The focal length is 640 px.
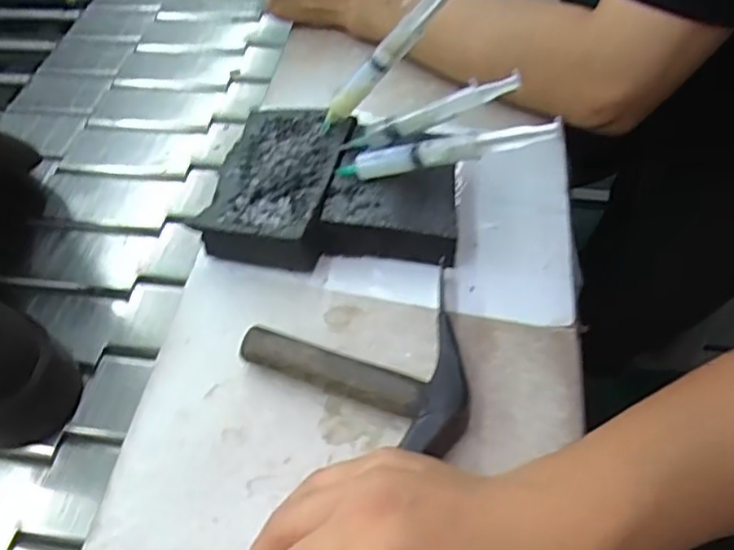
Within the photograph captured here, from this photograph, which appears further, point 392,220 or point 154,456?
point 392,220

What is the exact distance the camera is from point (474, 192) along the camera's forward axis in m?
0.442

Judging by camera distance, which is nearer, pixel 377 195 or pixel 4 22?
pixel 377 195

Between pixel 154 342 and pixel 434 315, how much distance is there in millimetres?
209

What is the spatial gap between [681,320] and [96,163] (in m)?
0.651

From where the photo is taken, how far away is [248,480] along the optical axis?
13.50 inches

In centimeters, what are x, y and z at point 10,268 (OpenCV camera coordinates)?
(-30.2, -0.5, 54.3)

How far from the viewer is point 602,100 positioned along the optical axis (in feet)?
1.477

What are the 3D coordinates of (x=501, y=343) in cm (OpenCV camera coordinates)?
(8.1, 4.1, 38.1)

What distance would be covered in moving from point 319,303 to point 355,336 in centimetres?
3.5

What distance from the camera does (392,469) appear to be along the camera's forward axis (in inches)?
11.07

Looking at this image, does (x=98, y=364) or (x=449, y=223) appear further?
(x=98, y=364)

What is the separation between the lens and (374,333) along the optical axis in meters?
0.390

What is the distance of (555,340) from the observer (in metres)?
0.380

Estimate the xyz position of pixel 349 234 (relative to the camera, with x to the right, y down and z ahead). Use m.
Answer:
(-0.011, -0.026, 0.407)

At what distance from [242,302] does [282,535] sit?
0.164 m

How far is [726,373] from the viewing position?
335 millimetres

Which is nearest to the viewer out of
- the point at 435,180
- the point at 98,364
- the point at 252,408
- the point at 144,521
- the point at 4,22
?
the point at 144,521

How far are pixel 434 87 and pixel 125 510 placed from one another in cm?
39.6

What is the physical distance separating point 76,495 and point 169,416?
0.306ft

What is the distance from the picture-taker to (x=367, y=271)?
0.421 m

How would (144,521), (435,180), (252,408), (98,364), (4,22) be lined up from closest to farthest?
(144,521), (252,408), (435,180), (98,364), (4,22)

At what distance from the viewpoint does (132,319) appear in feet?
1.578
